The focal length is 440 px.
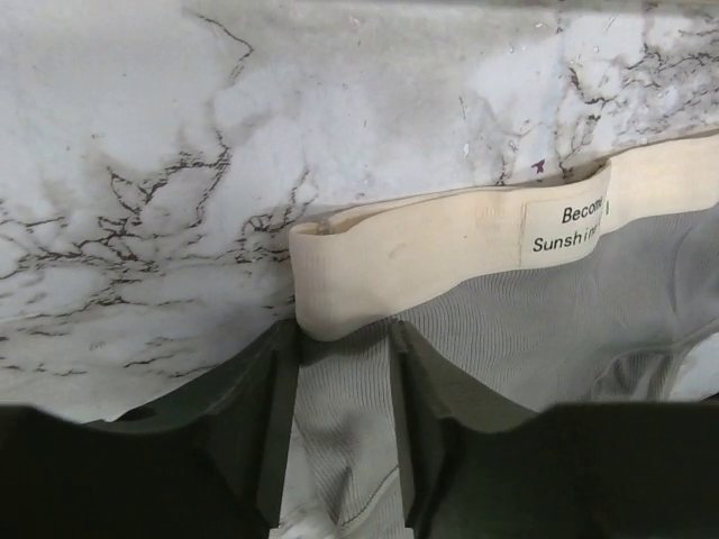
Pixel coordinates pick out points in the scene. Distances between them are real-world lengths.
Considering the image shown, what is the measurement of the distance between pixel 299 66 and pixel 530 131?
0.303 feet

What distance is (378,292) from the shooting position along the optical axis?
0.150m

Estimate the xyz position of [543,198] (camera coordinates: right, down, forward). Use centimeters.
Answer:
(6.6, -2.8, 16.1)

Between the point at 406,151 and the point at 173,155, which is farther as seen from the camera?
the point at 406,151

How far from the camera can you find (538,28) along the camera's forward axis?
0.486ft

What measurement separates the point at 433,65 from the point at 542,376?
16.1cm

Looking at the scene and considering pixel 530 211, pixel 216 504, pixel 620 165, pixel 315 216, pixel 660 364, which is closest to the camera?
pixel 216 504

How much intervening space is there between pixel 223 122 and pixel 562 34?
0.399 ft

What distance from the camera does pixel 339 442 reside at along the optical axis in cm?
18.0

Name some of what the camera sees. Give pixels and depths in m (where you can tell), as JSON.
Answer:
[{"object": "grey cloth", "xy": [540, 326], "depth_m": 0.205}, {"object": "band", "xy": [427, 253]}]

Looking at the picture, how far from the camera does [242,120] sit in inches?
4.67

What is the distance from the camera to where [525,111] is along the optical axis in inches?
6.29

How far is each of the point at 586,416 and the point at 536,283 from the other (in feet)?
0.564

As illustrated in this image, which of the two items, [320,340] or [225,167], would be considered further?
[320,340]

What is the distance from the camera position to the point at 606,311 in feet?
0.725

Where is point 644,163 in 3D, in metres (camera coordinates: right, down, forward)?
(0.126, -0.050, 0.195)

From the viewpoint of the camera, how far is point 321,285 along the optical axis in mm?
138

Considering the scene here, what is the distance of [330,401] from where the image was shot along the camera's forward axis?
17.2 centimetres
